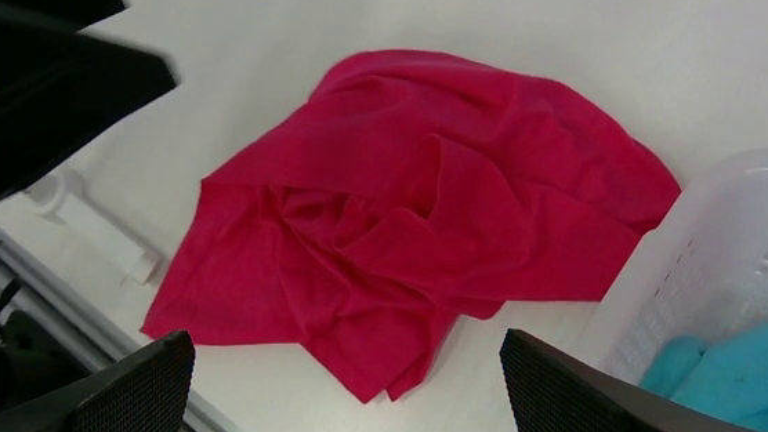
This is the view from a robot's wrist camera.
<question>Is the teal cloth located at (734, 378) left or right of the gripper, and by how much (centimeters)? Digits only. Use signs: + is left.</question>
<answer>-20.7</answer>
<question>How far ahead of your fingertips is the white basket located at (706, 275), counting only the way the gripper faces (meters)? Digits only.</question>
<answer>0.118</answer>
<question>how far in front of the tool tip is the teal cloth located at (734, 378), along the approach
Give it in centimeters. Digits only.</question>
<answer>5.9</answer>
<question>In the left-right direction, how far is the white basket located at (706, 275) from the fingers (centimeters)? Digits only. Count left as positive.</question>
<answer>-20.9</answer>
